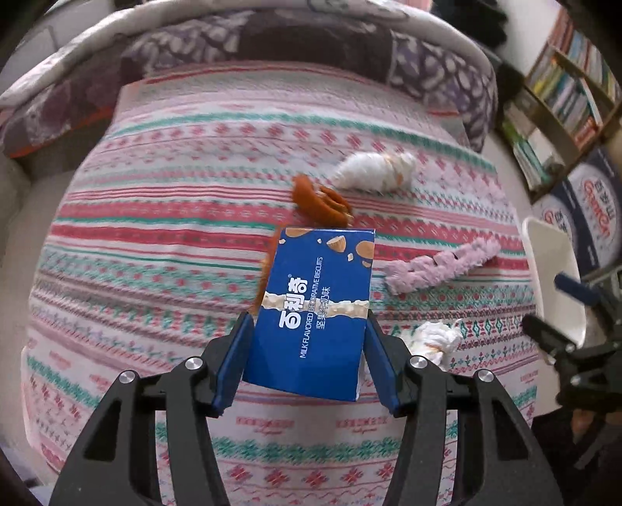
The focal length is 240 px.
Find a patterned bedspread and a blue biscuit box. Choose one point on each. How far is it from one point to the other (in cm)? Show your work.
Patterned bedspread: pixel (155, 241), depth ~ 17.6 cm
Blue biscuit box: pixel (319, 307), depth ~ 11.3 cm
Difference across the image ~ 14.1 cm
Depth difference = 17.6 - 11.3 = 6.3 cm
Total distance = sqrt(difference across the image**2 + depth difference**2) = sqrt(14.1**2 + 6.3**2) = 15.4 cm
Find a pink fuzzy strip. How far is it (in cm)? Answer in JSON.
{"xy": [439, 268], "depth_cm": 18.0}
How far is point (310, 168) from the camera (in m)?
0.22
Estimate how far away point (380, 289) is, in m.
0.18
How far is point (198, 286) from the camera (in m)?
0.17
